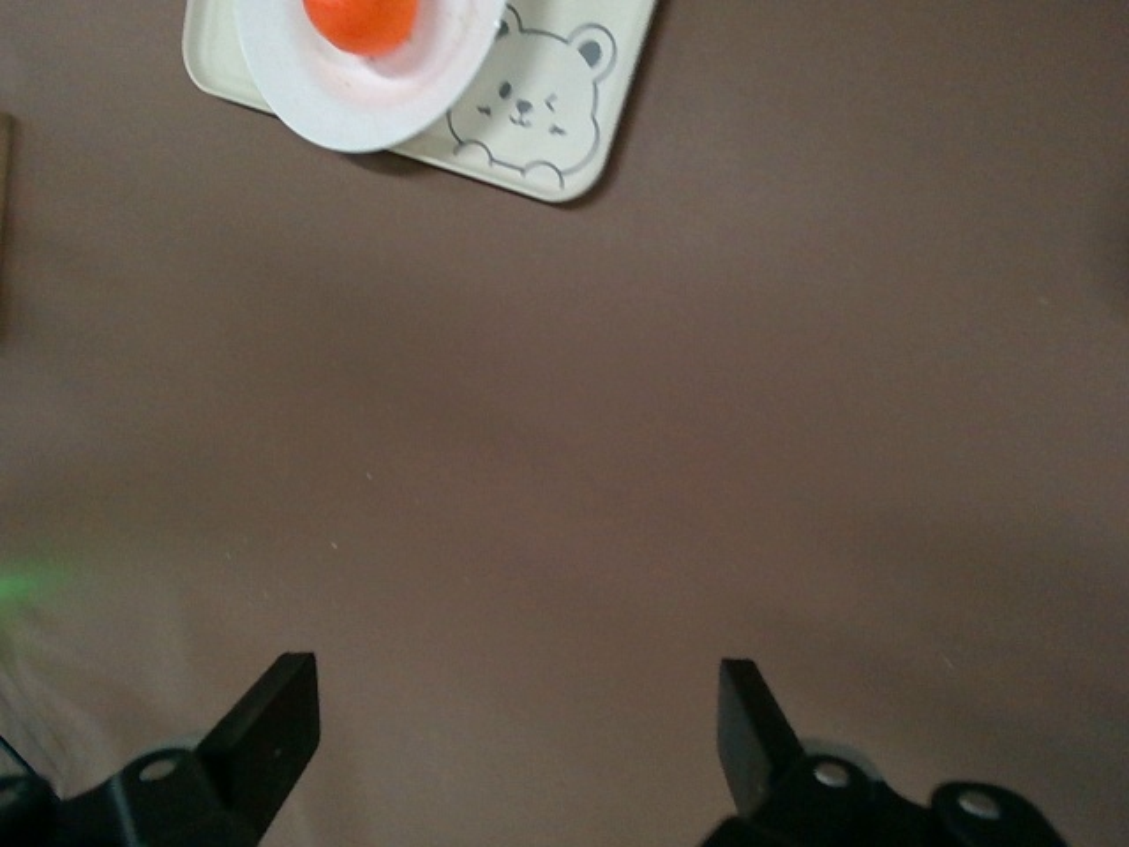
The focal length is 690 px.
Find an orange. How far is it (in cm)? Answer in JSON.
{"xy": [366, 27], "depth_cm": 43.7}
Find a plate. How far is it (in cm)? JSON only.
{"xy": [350, 104], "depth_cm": 48.8}
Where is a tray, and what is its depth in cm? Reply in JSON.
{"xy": [531, 127], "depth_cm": 45.1}
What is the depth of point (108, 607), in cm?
70.0
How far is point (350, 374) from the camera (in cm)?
53.8
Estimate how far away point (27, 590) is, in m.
0.752
